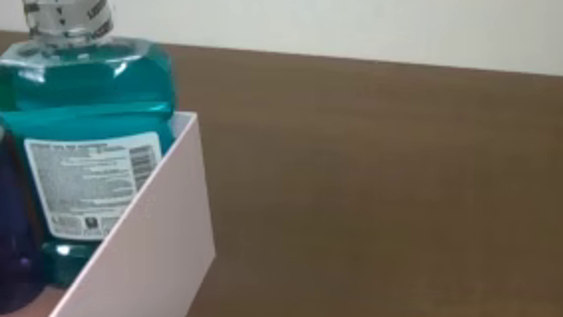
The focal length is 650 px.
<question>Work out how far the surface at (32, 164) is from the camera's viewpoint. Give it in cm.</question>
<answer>~32.6 cm</answer>
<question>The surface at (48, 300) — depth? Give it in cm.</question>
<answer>~36.5 cm</answer>
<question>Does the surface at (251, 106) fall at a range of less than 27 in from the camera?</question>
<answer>yes</answer>
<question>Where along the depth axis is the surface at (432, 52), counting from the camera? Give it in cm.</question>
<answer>~60.9 cm</answer>
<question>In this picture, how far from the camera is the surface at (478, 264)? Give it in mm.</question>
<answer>~367 mm</answer>
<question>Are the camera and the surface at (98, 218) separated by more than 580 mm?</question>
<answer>no</answer>
